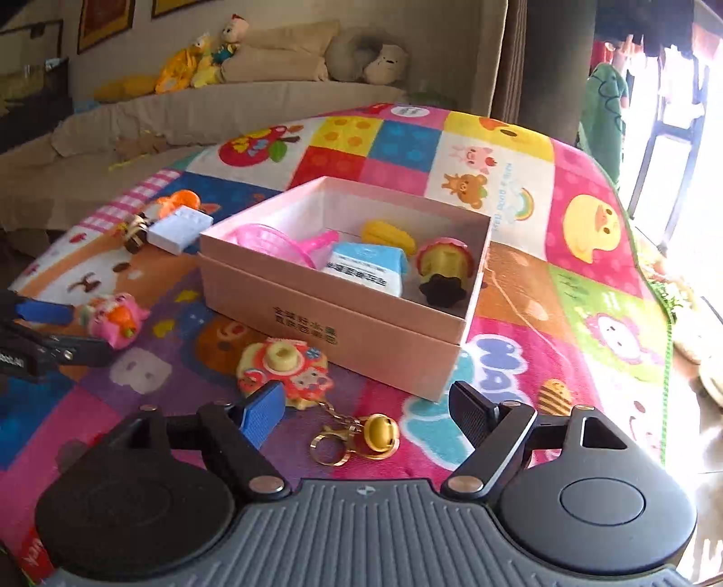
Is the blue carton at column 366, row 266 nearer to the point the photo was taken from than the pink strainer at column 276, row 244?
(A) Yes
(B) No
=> (A)
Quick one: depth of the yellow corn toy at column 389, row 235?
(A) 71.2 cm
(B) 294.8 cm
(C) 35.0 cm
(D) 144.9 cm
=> (C)
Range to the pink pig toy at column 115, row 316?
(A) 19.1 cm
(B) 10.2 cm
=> (A)
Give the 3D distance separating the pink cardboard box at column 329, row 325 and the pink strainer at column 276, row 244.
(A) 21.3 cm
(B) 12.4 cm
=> (B)
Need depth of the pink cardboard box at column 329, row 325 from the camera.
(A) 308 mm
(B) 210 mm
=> (B)
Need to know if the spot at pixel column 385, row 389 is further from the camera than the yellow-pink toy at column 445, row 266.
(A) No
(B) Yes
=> (A)
